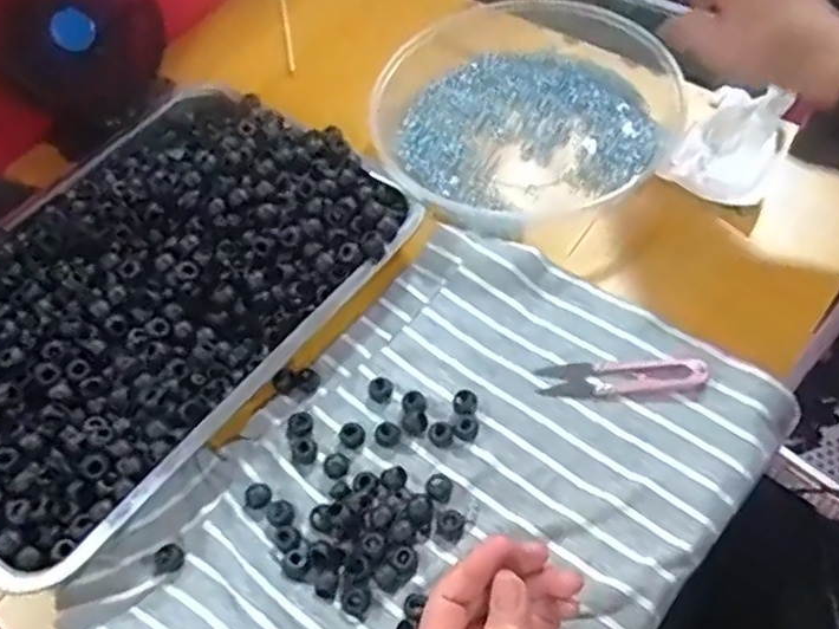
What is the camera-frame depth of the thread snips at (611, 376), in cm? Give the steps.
Opposite edges: (540, 382), (709, 375)
True size parallel to the image plane: about 10.5 cm
Size in the image = sqrt((709 - 540)^2 + (382 - 375)^2) = 169 px
Focal length: about 790 px
Distance = focal length * true size / size in the image = 790 * 10.5 / 169 = 49.1 cm
